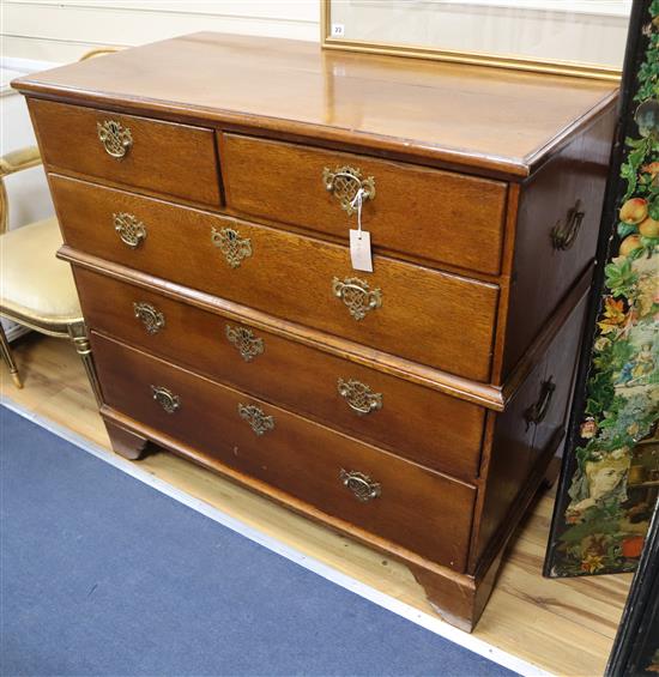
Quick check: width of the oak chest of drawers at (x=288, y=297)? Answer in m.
About 1.17m.
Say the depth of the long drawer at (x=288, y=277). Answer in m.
About 2.09m.
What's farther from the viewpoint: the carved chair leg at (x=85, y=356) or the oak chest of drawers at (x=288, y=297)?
The carved chair leg.
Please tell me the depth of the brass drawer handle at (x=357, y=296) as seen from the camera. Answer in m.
About 2.01m.
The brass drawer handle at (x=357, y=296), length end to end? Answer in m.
About 0.10m.
